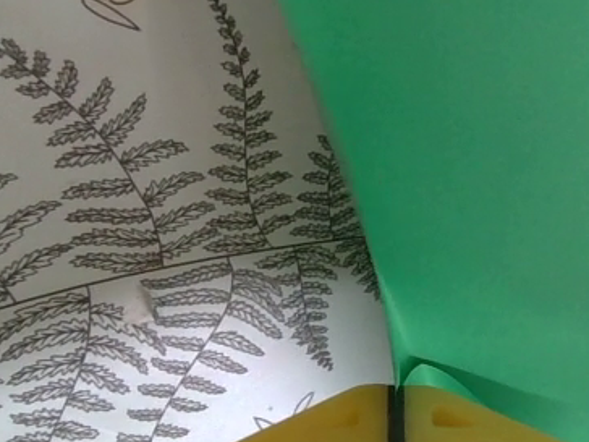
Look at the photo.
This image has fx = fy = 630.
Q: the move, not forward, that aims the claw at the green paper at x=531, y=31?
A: Right 0.8 inches / up 2.1 inches
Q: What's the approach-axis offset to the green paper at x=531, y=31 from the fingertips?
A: 0.9 inches
